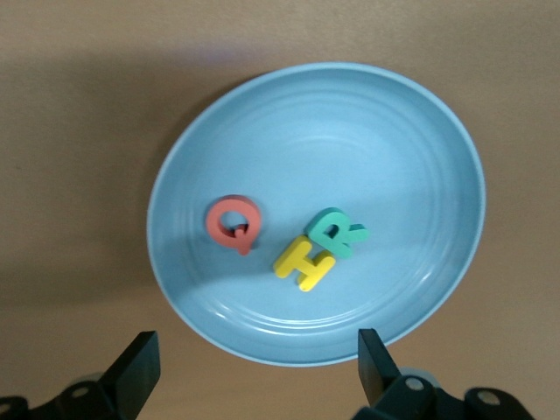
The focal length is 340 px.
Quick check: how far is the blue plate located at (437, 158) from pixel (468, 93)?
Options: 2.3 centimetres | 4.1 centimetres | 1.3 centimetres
4.1 centimetres
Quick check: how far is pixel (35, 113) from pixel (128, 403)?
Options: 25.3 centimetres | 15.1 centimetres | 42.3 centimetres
15.1 centimetres
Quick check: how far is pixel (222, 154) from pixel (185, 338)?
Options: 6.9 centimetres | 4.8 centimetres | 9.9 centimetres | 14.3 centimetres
14.3 centimetres
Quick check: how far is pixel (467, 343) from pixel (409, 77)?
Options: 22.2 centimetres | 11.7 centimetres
22.2 centimetres
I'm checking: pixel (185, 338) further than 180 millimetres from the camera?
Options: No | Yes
Yes
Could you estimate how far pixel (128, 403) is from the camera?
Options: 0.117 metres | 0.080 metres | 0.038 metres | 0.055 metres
0.117 metres
